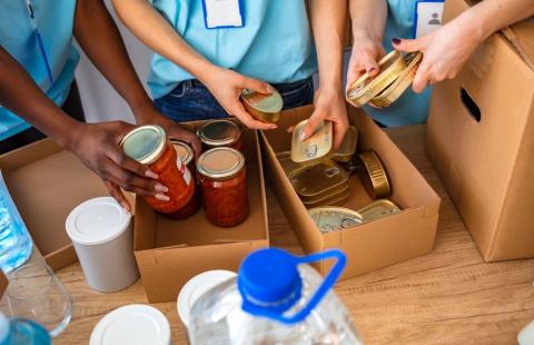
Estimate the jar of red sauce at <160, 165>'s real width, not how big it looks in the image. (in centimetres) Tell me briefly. That'd be about 7.4 cm.
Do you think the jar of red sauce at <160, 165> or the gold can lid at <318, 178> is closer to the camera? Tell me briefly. It's the jar of red sauce.
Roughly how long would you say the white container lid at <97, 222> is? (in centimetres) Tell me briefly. I'd guess 9.2 cm.
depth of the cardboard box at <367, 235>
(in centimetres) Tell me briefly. Roughly 117.8 cm from the viewpoint.
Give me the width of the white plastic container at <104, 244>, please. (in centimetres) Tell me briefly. That'd be about 8.5 cm.
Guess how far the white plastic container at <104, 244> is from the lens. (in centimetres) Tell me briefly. I'd estimate 115.3 cm.
